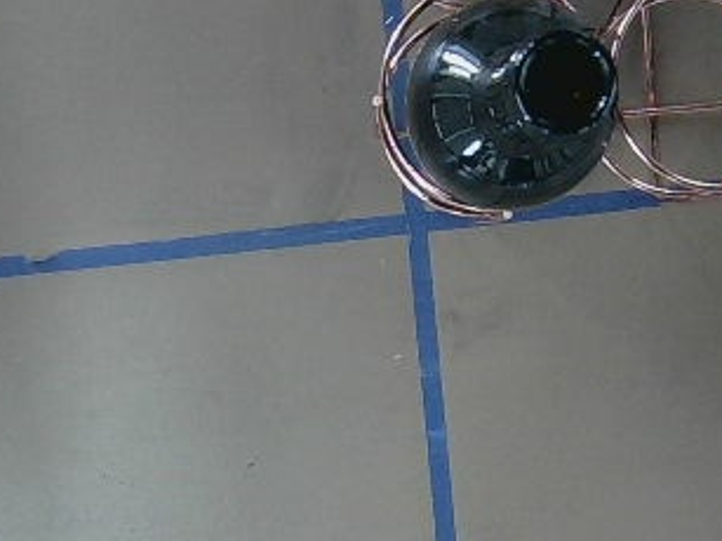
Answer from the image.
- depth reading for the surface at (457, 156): 365 millimeters
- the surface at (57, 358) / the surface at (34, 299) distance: 31 millimeters
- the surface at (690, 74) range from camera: 521 millimeters
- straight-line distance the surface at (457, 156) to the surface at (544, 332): 186 millimeters
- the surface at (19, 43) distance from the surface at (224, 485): 234 millimeters
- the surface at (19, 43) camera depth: 531 millimeters
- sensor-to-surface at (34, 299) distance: 535 millimeters
